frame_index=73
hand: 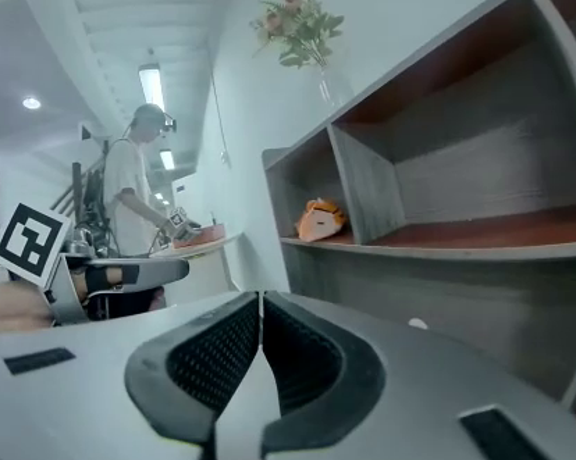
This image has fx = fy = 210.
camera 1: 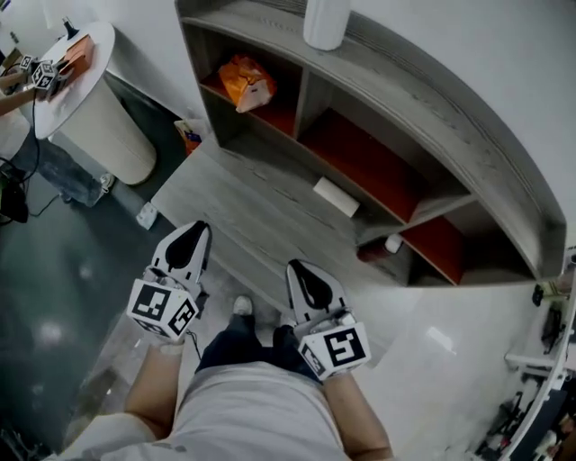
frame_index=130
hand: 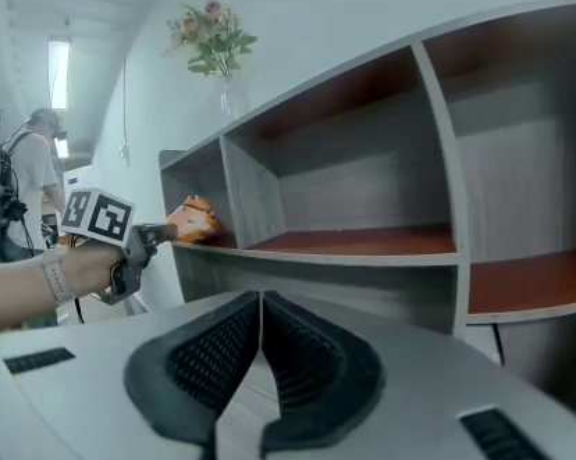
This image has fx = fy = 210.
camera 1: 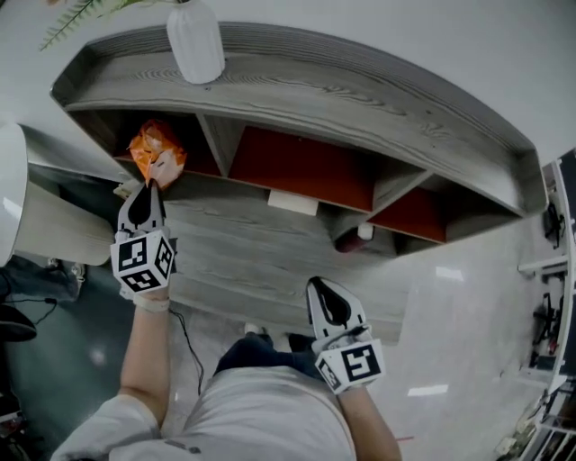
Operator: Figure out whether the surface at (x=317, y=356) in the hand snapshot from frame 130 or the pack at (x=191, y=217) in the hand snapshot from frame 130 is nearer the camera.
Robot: surface at (x=317, y=356) in the hand snapshot from frame 130
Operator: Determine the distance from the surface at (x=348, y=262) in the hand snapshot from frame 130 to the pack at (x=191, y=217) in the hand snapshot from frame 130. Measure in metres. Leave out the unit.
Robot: 0.330
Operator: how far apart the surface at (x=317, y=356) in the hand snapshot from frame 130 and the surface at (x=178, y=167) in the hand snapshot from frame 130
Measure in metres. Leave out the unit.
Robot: 0.575
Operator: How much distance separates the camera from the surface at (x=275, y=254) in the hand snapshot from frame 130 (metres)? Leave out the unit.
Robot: 0.321
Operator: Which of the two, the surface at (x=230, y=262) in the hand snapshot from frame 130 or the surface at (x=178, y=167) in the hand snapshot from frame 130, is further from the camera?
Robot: surface at (x=230, y=262) in the hand snapshot from frame 130
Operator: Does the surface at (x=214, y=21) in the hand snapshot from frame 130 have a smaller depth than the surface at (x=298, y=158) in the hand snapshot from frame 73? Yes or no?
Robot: yes
